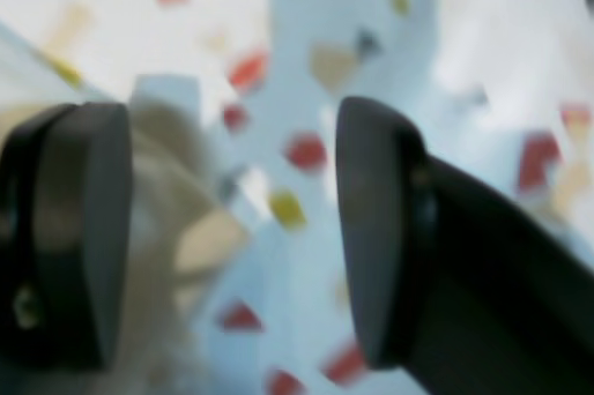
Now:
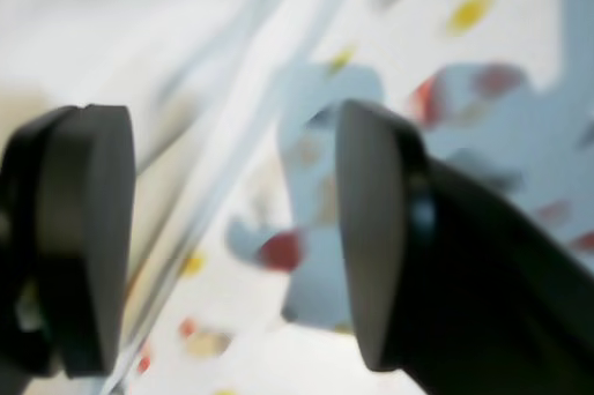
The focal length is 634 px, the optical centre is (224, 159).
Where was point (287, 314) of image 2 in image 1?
out of view
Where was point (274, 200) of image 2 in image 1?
out of view
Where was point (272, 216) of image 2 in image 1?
out of view
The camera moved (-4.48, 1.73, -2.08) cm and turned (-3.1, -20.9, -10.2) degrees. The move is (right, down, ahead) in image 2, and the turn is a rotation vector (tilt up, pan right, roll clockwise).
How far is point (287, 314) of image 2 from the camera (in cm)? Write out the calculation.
Match in image 1: out of view, so can't triangulate
Depth ≈ 18.8 cm
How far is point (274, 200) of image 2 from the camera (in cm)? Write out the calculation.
Match in image 1: out of view, so can't triangulate
Depth ≈ 19.1 cm
